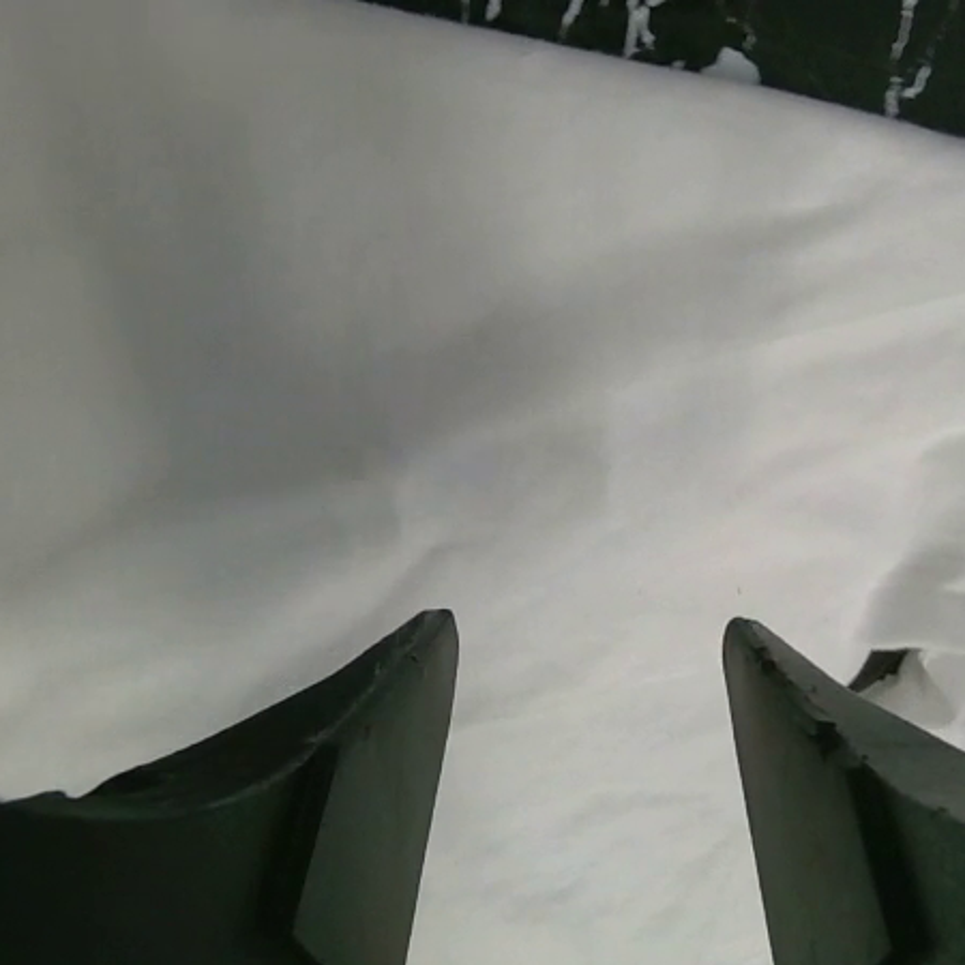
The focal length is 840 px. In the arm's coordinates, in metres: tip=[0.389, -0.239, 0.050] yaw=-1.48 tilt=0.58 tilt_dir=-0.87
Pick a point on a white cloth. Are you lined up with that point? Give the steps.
White cloth: at (331, 320)
Going straight down, the gripper lands at: (508, 531)
Error right in the image: about -0.030 m
Error up in the image: about 0.050 m
Image right, in the arm's axes = (cos(yaw), sin(yaw)) = (cos(-1.48), sin(-1.48)) = (0.091, -0.996)
Image up, in the arm's axes = (-sin(yaw), cos(yaw)) = (0.996, 0.091)
Move = error right * image right + error up * image up = -0.030 * (0.091, -0.996) + 0.050 * (0.996, 0.091) = (0.047, 0.034) m
Goal = tip + move = (0.389, -0.239) + (0.047, 0.034) = (0.436, -0.205) m
Length of the move = sqrt(0.047^2 + 0.034^2) = 0.058 m
Lined up (within 0.02 m)? 0.058 >= 0.02, so no
